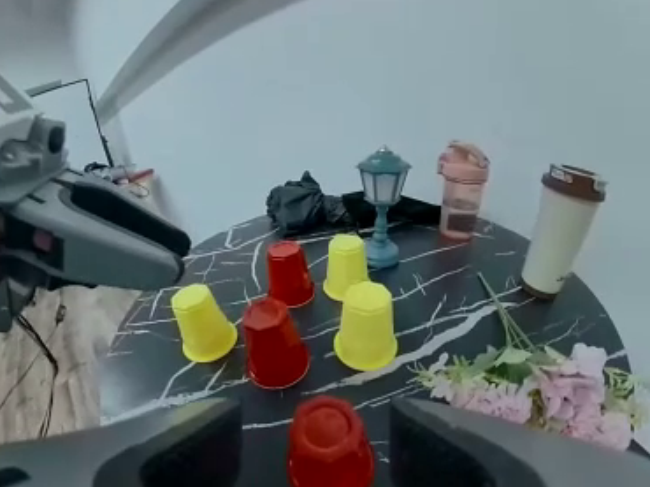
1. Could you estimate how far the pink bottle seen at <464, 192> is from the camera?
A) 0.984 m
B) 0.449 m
B
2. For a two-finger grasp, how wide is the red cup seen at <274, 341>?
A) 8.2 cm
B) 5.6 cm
B
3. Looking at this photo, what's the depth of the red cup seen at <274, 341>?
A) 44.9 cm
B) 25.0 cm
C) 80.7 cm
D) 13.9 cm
B
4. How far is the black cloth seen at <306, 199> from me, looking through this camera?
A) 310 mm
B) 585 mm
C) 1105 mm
B
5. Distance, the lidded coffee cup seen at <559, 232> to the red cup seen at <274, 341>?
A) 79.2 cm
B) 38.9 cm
B
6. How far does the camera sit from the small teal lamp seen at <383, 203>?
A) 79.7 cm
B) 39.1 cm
B
